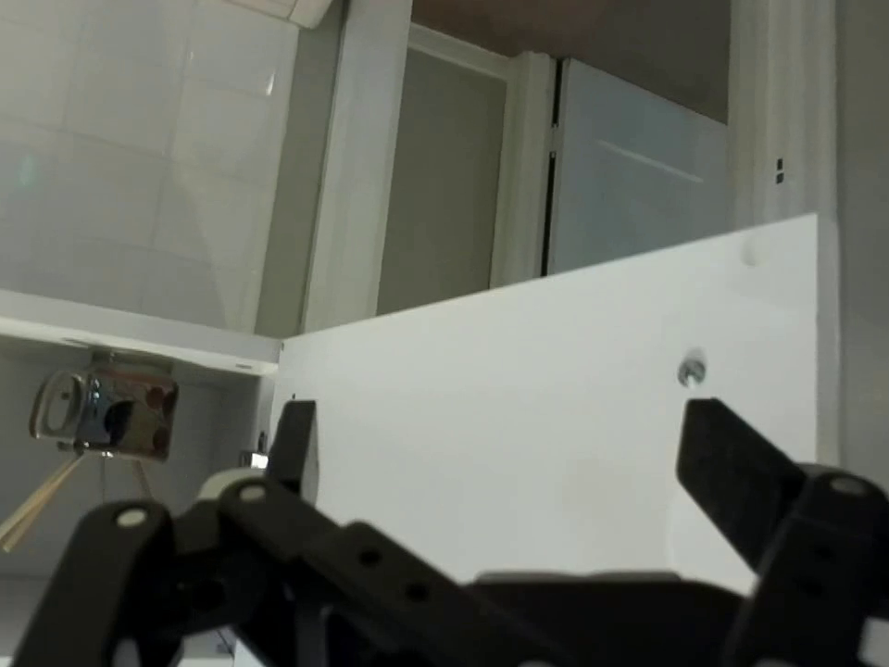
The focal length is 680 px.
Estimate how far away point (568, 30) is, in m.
2.279
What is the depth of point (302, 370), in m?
0.474
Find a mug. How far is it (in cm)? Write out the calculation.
Pixel: (104, 406)
Edge pixels: (38, 392), (172, 414)
Span in pixels = √((172 − 38)² + (414 − 392)²) = 136 px
Actual span ≈ 9.7 cm
Depth = focal length × actual span ÷ span in pixels = 680 × 9.7 ÷ 136 = 48.5 cm
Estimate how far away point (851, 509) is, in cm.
10.9
